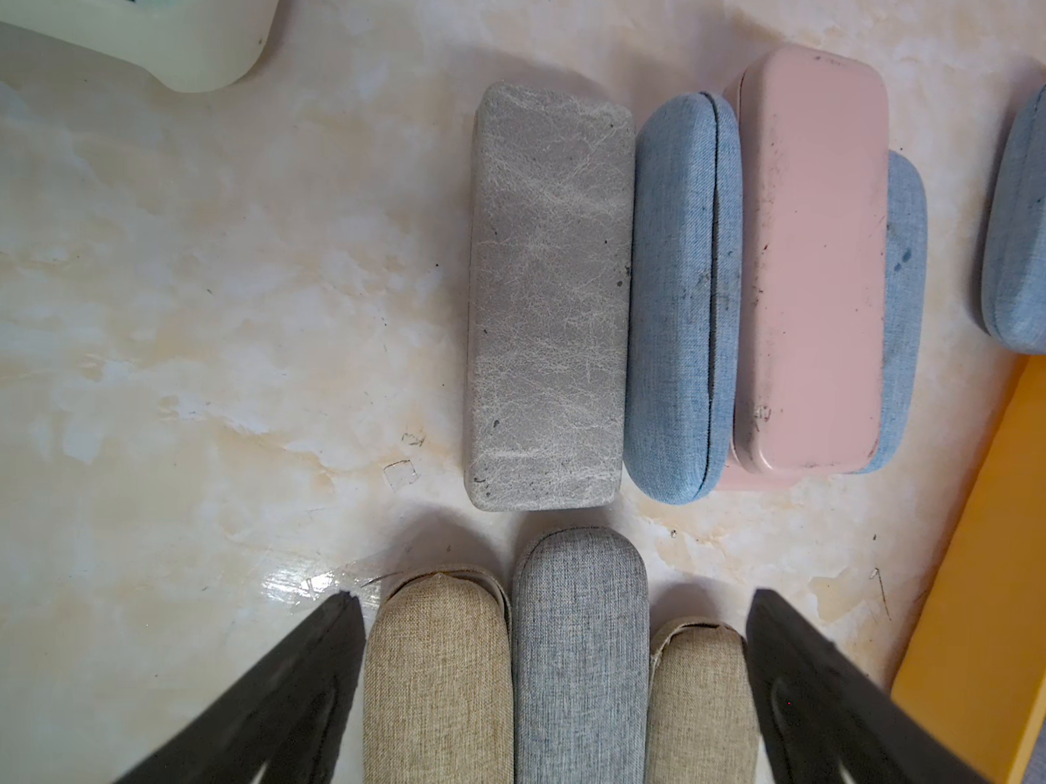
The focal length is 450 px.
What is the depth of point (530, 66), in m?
0.206
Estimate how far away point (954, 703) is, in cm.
23.0
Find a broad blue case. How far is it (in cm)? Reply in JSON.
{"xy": [685, 245], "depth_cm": 16.5}
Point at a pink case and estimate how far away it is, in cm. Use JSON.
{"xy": [810, 98], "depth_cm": 17.4}
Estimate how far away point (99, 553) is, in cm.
16.9
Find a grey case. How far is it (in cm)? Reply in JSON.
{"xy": [552, 167], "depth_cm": 17.5}
